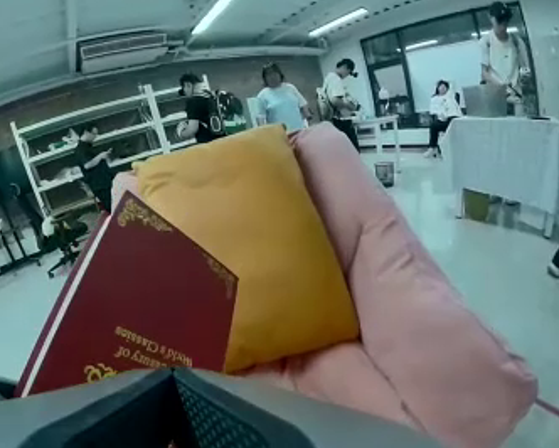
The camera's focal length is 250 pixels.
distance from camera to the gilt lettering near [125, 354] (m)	0.14
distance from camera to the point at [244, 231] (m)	0.49
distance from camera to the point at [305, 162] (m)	0.63
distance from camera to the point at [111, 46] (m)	2.64
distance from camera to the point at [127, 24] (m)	2.55
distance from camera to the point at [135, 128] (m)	3.23
